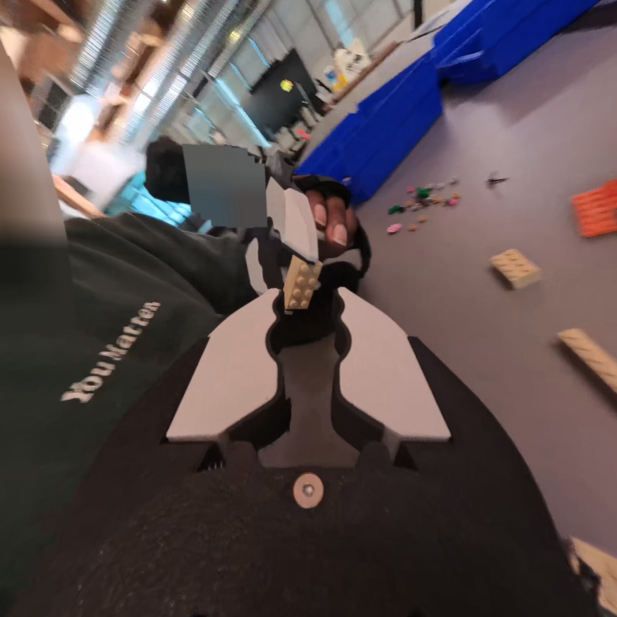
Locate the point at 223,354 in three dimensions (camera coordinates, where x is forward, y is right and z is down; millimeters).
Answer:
(86, -28, 15)

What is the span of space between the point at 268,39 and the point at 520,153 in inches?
270.75

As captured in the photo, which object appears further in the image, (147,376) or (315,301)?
(315,301)

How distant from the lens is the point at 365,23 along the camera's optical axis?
475.2 cm

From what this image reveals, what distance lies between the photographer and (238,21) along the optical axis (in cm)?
461.7

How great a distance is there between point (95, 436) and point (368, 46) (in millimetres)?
7004

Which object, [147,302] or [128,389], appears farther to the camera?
[147,302]

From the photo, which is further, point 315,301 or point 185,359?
point 315,301

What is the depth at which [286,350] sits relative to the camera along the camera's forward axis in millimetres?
330

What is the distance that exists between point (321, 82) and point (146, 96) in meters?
3.057

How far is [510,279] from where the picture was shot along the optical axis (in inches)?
7.41

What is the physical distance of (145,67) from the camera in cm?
444.3

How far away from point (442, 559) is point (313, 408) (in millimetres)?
207

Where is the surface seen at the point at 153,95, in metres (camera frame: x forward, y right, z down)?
(4.579, -2.737, -3.760)

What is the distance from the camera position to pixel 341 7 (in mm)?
4650

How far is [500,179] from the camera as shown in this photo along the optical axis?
0.278 metres

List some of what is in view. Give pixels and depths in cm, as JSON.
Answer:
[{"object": "orange plate", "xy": [597, 210], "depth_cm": 18.5}, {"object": "tan brick", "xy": [515, 273], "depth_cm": 18.7}, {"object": "long tan plate", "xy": [591, 360], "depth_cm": 13.2}]

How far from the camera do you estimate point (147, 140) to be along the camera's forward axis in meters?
4.638
